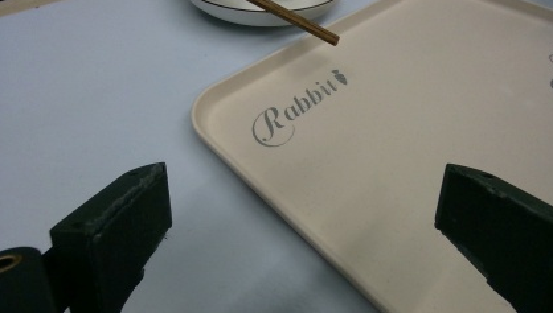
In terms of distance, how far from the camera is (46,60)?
249mm

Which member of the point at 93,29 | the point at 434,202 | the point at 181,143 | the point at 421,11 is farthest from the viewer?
the point at 421,11

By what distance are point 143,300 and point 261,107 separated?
0.144 metres

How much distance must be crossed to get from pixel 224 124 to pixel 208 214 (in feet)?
0.232

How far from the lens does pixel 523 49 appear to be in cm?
27.9

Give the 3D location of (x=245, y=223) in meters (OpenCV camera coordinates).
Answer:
(-0.017, 0.038, 0.162)

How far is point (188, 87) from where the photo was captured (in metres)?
0.233

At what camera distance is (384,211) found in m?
0.167

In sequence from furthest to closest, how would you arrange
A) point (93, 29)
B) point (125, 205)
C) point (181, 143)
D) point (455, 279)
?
point (93, 29), point (181, 143), point (455, 279), point (125, 205)

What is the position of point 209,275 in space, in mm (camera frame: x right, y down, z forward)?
(-34, 60, 144)

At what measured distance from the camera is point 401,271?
146 mm

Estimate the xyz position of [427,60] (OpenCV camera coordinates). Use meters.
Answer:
(0.141, -0.090, 0.264)

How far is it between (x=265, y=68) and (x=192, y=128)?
81mm

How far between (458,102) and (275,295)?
204 mm

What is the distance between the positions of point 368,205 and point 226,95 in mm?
131

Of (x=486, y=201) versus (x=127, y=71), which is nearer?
(x=486, y=201)

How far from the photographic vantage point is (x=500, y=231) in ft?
0.231

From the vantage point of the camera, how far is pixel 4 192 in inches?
6.70

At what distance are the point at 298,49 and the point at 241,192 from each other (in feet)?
0.491

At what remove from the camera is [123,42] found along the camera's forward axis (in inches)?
10.54

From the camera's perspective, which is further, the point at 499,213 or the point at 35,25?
the point at 35,25

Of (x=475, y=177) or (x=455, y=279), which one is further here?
(x=455, y=279)

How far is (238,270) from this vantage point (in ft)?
0.480
